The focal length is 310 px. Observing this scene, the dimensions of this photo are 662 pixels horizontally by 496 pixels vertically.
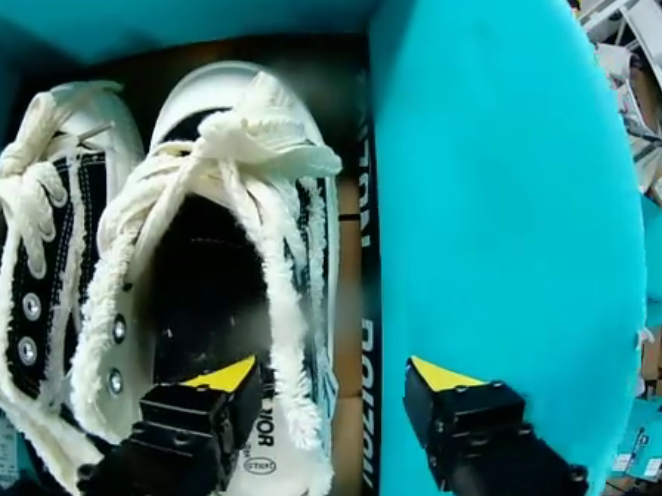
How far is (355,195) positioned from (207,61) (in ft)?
0.47

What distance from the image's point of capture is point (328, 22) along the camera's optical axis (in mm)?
174

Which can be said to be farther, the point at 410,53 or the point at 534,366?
the point at 410,53

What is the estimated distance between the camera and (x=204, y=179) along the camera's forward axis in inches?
4.12

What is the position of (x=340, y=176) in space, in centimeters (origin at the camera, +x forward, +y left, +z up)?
(18.6, -0.6, 4.4)

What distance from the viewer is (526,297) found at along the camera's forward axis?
6.9 cm

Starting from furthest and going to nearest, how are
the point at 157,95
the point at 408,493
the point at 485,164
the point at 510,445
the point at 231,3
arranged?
the point at 157,95
the point at 231,3
the point at 408,493
the point at 485,164
the point at 510,445

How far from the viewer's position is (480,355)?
0.09m

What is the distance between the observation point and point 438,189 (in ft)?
0.36

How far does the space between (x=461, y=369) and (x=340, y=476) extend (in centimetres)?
14.3

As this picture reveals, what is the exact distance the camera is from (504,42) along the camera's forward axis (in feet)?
0.22

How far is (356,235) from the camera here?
0.605 feet

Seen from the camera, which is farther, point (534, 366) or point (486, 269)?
point (486, 269)

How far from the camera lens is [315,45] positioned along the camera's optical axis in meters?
0.19

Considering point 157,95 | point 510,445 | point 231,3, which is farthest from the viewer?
point 157,95

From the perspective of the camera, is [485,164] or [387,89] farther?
[387,89]

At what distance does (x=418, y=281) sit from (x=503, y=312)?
0.155 ft

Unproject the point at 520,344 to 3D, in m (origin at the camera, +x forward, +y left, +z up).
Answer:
(0.069, -0.051, -0.026)

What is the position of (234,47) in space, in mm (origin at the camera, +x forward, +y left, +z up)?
(182, 70, 144)

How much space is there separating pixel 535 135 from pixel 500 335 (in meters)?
0.06

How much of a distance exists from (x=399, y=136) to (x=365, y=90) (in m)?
0.06

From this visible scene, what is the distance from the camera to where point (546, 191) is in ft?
0.20
